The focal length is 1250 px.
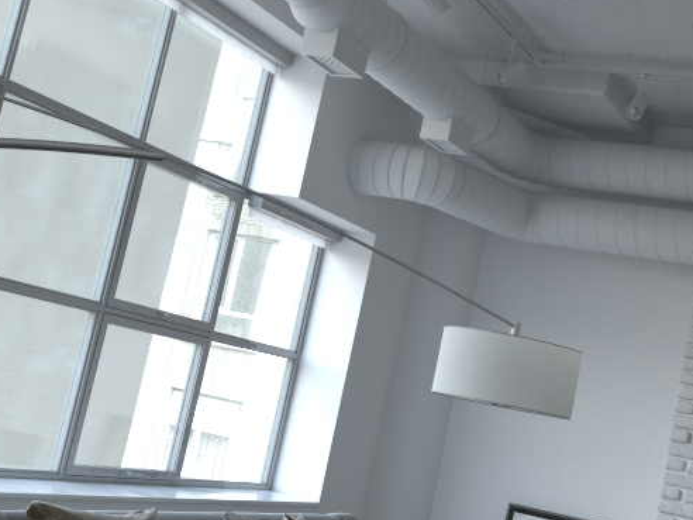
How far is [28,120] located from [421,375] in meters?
16.4

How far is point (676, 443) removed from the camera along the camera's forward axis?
21.8 feet

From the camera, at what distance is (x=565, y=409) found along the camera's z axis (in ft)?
12.0

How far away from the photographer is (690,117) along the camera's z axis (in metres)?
7.29

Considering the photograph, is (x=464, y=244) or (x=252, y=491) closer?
(x=252, y=491)

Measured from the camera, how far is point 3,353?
23340mm

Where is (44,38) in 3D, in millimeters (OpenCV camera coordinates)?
(-5485, -4052, 23418)

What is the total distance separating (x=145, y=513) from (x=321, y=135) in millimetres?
2938

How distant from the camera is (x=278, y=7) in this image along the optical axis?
6.15m

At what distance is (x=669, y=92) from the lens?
6.88 meters

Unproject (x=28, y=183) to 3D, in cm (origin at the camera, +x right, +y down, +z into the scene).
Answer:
(-575, -140, 2350)

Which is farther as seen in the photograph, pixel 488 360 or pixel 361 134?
pixel 361 134

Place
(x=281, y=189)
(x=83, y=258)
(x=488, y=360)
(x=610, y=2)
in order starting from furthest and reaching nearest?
(x=83, y=258), (x=281, y=189), (x=610, y=2), (x=488, y=360)

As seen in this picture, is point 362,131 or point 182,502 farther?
point 362,131

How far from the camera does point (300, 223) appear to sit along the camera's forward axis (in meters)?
7.05

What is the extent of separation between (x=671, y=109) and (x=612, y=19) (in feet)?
4.80

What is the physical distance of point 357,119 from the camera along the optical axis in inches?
275

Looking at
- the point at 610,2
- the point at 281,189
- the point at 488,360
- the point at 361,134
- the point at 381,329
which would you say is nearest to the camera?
the point at 488,360

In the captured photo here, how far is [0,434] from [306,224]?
56.7 ft

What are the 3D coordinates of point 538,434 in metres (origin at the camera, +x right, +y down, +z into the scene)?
(1.18, 1.07, 7.61)

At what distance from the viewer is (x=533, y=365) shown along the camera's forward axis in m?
3.57

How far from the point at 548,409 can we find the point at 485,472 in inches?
167

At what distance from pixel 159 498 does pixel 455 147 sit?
231cm
